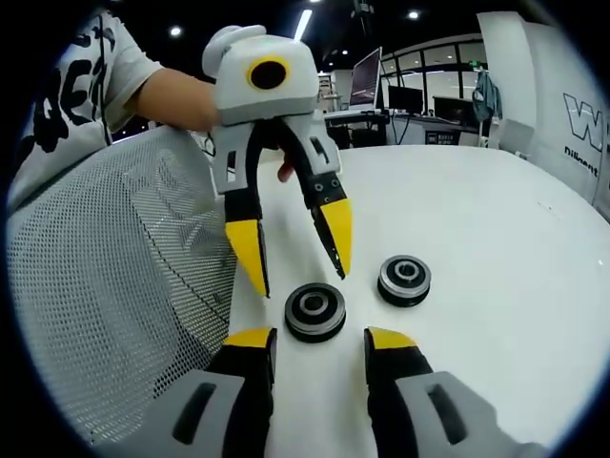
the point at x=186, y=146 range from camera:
22.3 cm
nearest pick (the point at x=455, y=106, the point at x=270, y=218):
the point at x=270, y=218
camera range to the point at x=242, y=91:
10.1 cm
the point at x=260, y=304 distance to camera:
15.8 cm
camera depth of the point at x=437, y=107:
208.7 cm
